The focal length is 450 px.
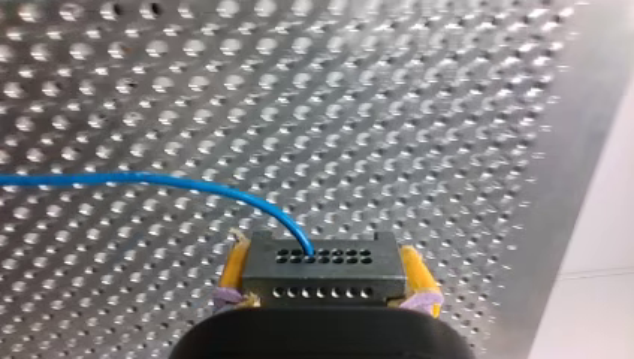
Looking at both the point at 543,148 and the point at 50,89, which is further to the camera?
the point at 543,148

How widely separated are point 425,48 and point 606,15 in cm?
11.2

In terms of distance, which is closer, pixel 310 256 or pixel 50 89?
pixel 310 256

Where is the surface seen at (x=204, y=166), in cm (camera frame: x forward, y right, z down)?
(29.0, -7.4, -1.6)

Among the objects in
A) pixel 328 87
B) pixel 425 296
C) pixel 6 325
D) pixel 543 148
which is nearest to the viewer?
pixel 425 296

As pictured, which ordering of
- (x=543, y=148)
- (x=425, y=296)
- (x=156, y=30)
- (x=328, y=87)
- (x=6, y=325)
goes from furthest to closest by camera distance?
(x=6, y=325) → (x=543, y=148) → (x=328, y=87) → (x=156, y=30) → (x=425, y=296)

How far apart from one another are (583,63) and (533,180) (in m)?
0.084

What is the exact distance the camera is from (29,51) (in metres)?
0.243

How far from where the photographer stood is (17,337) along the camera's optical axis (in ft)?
1.125

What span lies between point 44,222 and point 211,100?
143mm

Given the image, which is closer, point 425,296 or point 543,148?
point 425,296

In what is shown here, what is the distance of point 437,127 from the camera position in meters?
0.295

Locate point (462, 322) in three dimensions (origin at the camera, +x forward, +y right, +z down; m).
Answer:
(0.398, 0.127, 0.115)

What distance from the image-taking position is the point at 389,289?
0.365 feet

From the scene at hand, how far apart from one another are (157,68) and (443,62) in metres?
0.168

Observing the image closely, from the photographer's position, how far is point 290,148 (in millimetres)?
290

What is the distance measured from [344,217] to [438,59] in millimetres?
123

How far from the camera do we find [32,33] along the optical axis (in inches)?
9.41

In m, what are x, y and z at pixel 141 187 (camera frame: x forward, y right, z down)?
(0.292, -0.115, -0.003)

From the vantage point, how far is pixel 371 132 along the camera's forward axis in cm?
29.2

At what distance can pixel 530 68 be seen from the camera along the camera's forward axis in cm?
28.2

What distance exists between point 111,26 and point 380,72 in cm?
15.2

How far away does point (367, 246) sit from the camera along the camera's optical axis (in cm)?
12.3
